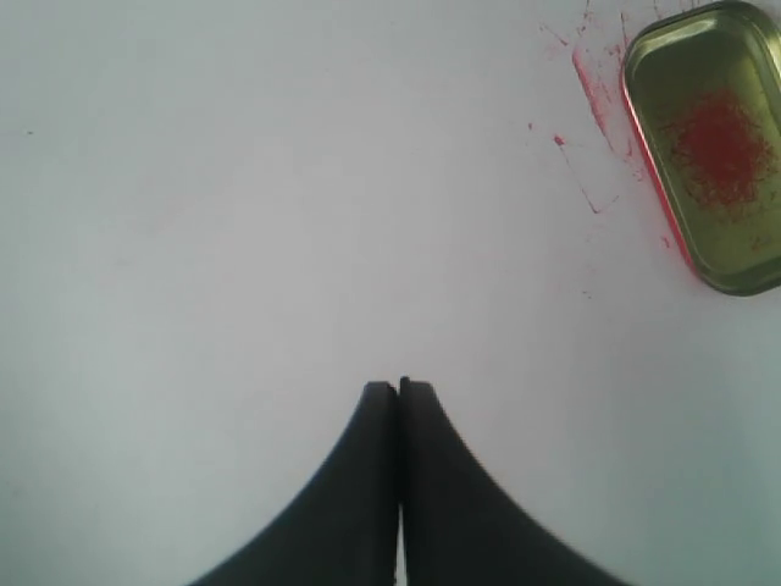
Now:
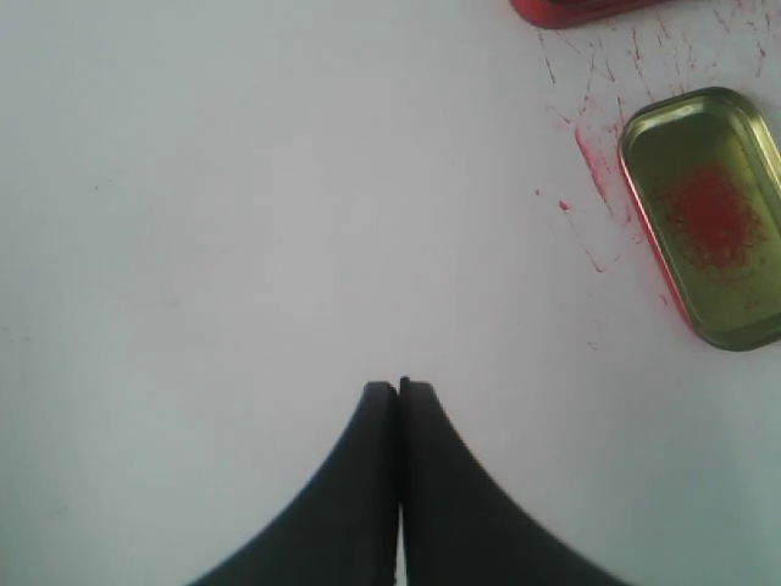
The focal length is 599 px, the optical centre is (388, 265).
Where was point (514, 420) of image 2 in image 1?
[504, 376]
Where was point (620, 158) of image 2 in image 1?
[622, 84]
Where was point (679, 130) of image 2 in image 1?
[688, 50]
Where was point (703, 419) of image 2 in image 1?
[704, 367]
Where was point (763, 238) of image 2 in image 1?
[775, 171]
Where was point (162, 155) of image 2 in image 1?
[103, 93]
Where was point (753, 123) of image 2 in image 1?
[770, 42]
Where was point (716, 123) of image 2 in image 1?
[729, 42]
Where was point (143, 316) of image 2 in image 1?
[94, 277]
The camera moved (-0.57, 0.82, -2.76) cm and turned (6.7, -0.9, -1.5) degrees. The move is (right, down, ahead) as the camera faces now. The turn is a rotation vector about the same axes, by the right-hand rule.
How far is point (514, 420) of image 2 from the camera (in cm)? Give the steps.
Match in image 1: (504, 376)
Lens distortion: small
With the camera's turn undone = (504, 376) rotated by (-6.7, 0.9, 1.5) degrees = (513, 454)
Disparity in y = 454 - 420 = 34 px
Pixels from centre = 454 - 265 = 189 px
Depth = (focal length × move down - pixels from centre × move ahead) / disparity = (599 × 0.82 - 189 × (-2.76)) / 34 = (491.18 - (-521.64)) / 34 = 1012.82 / 34 = 29.8 cm
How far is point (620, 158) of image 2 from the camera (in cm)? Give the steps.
Match in image 1: (622, 84)
Lens distortion: small
With the camera's turn undone = (622, 84) rotated by (-6.7, 0.9, 1.5) degrees = (630, 163)
Disparity in x = 630 - 620 = 10 px
Pixels from centre = 630 - 388 = 242 px
Depth = (focal length × move right - pixels from centre × move ahead) / disparity = (599 × (-0.57) - 242 × (-2.76)) / 10 = (-341.43 - (-667.92)) / 10 = 326.49 / 10 = 32.6 cm
